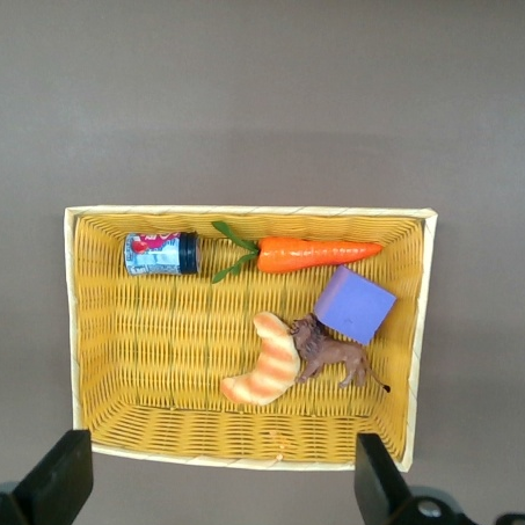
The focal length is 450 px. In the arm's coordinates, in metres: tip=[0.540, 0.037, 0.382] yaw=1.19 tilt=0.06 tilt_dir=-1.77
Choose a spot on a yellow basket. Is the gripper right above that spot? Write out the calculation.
Yellow basket: at (158, 338)
Where the gripper would land: (262, 289)
Error right in the picture ≈ -0.130 m
Error up in the picture ≈ -0.060 m
Picture right, in the arm's axes = (cos(yaw), sin(yaw)) = (cos(1.19), sin(1.19)) = (0.372, 0.928)
Picture up, in the arm's axes = (-sin(yaw), cos(yaw)) = (-0.928, 0.372)
Move = error right × picture right + error up × picture up = -0.130 × (0.372, 0.928) + (-0.060) × (-0.928, 0.372) = (0.007, -0.143) m
Goal = tip + move = (0.540, 0.037) + (0.007, -0.143) = (0.547, -0.106) m
Length of the move = √(0.007² + (-0.143)²) = 0.143 m
Lined up (within 0.02 m)? 0.143 ≥ 0.02, so no
